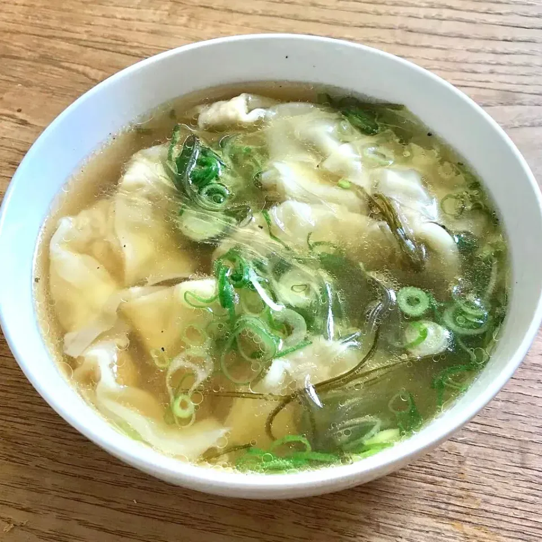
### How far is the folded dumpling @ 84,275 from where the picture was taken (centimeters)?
24.6 centimeters

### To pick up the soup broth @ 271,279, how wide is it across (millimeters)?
133 millimeters

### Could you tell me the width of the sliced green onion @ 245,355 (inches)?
0.5 inches

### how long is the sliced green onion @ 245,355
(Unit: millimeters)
18 millimeters

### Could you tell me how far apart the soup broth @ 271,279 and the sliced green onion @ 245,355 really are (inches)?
0.9 inches

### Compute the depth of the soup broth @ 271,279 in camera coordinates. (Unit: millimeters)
242 millimeters

